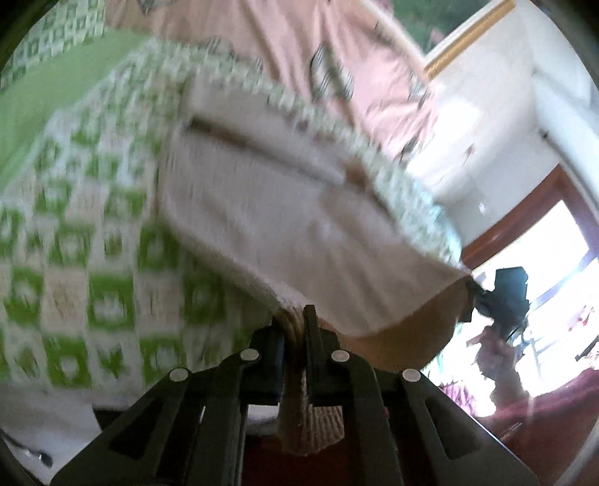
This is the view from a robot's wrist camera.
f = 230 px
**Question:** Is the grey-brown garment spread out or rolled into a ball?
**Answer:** Spread out

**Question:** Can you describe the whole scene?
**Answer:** A grey-brown garment lies on a green and white patterned cloth, with pink patterned fabric behind it. Black gripper fingers are at the garment's near edge, while a hand on the right holds another black device by the garment's far side. Bright light comes in through an opening with a brown frame.

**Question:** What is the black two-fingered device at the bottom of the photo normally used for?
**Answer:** Gripping and picking things up

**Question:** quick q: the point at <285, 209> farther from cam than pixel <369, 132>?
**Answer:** no

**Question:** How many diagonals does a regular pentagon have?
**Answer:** A regular pentagon has five diagonals.

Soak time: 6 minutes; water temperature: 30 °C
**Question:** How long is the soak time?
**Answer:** The soak time is 6 minutes.

